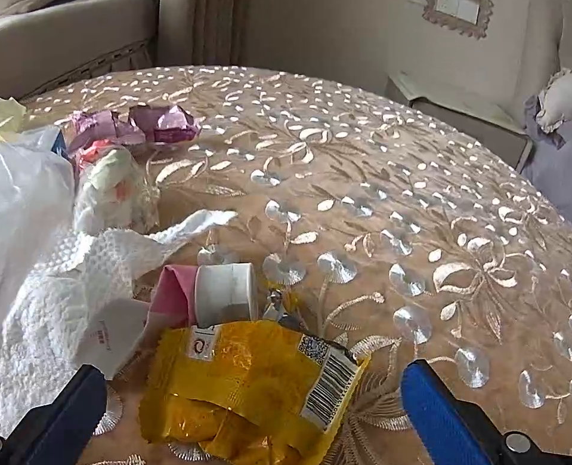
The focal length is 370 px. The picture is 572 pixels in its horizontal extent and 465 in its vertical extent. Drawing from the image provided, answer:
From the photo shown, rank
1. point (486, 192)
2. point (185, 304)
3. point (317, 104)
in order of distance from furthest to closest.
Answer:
point (317, 104), point (486, 192), point (185, 304)

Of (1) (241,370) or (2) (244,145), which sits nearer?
(1) (241,370)

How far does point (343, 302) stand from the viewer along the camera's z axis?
0.650 feet

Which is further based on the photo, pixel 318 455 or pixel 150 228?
pixel 150 228

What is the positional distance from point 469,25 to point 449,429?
4.976 feet

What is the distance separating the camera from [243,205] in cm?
25.3

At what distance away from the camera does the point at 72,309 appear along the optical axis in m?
0.122

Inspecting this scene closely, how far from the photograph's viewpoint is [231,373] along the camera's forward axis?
123 mm

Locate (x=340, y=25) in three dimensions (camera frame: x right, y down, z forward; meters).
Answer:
(0.216, -0.775, 1.208)

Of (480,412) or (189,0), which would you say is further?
(189,0)

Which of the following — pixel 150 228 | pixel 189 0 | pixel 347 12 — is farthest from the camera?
pixel 347 12

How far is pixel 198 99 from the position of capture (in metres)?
0.415

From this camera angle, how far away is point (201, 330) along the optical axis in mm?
142

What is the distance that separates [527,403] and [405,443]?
0.286ft

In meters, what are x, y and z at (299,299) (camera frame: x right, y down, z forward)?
(0.008, 0.036, 0.195)

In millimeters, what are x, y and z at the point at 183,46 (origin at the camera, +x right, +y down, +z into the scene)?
(-251, -484, 834)

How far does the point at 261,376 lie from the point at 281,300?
0.224ft

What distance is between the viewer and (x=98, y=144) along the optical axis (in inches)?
7.74

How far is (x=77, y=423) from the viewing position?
7.7cm

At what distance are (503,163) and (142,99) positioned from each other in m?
0.471

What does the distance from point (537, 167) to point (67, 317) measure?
1301 millimetres

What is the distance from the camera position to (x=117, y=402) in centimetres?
13.2

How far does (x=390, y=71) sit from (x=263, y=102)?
3.562 feet
